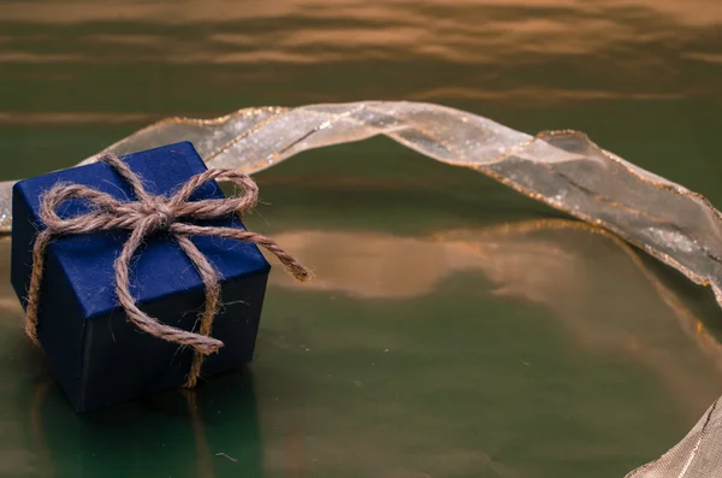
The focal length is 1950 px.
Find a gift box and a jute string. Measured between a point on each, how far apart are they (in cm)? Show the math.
Gift box: pixel (155, 284), depth ≈ 48.8 cm
Jute string: pixel (146, 226), depth ≈ 49.3 cm
Gap across the image ≈ 1.5 cm
Depth gap = 49.3 − 48.8 = 0.5 cm
Straight-line distance = √(gap across the image² + depth gap²) = √(1.5² + 0.5²) = 1.6 cm
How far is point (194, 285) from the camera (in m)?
0.49
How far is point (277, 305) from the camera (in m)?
0.56
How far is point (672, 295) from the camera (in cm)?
57.3
